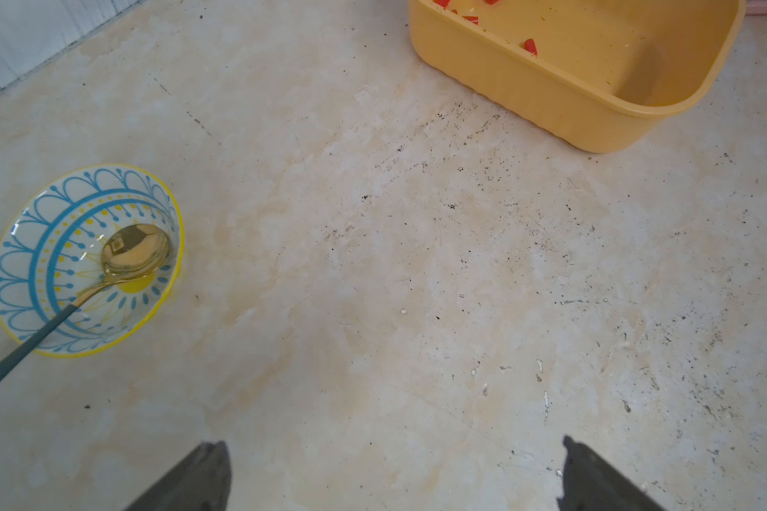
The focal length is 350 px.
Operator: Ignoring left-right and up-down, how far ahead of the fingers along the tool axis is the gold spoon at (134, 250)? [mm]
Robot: 162mm
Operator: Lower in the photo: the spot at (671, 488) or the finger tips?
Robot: the spot at (671, 488)
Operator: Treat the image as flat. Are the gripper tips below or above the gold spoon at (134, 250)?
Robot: below
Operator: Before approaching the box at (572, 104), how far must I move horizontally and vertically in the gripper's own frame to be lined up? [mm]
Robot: 147mm to the right, then 63mm up
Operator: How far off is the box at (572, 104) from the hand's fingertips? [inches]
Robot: 10.8in
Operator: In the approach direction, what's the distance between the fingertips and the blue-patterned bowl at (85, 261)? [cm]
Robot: 16.6cm
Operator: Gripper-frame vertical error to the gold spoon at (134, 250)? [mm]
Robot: 24mm down
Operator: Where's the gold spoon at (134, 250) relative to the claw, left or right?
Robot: left
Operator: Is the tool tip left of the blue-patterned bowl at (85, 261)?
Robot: no
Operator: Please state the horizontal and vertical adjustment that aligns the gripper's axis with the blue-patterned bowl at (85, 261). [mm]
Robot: 219mm to the left, then 34mm down
